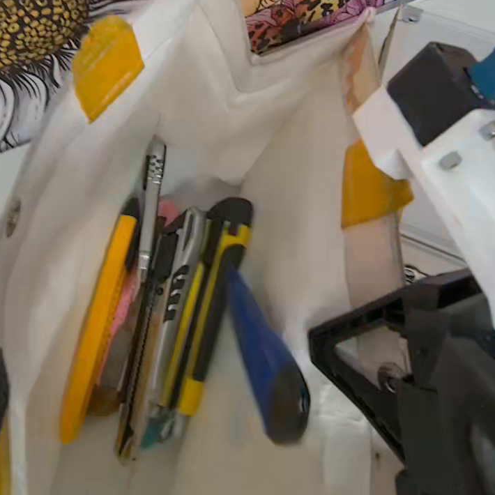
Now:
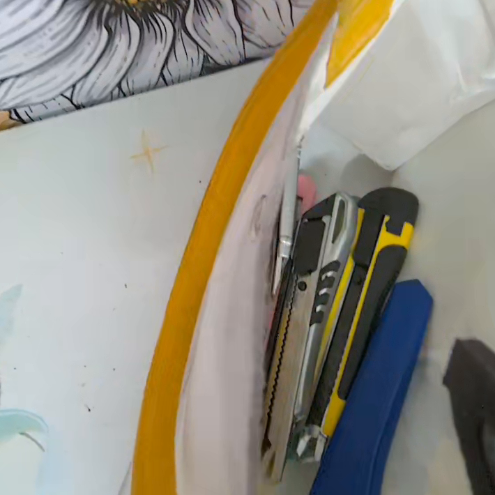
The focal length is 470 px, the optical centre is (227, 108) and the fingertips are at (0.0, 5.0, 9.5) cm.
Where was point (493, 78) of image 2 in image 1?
[238, 102]
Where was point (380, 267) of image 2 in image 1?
[224, 264]
